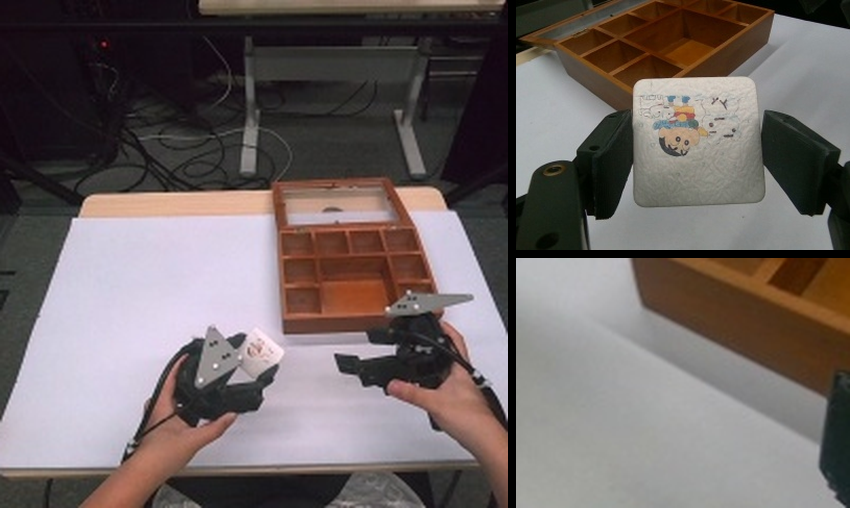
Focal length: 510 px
**Question:** What's the camera depth reading for the surface at [759, 357]? Give it in cm.
**Answer:** 24.9 centimetres or so.

**Question:** If I drew a straight line from the surface at [547, 275] to the surface at [785, 397], how long would it be? Give it in cm.
**Answer:** approx 15.6 centimetres

**Question:** Estimate the camera's range to the surface at [774, 497]. Give it in cm.
**Answer:** Maybe 22.1 centimetres.

